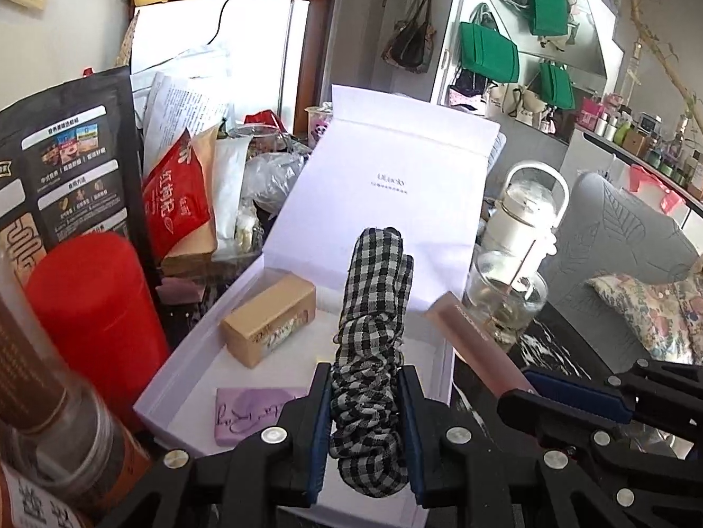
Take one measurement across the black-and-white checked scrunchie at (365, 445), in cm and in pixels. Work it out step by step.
True size ≈ 2.4 cm
Edges: (335, 361), (402, 363)
Size in the image = sqrt((402 - 335)^2 + (363 - 361)^2) = 67 px
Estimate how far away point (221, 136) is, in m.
0.481
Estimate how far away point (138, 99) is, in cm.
37.4
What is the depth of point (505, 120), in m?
1.991
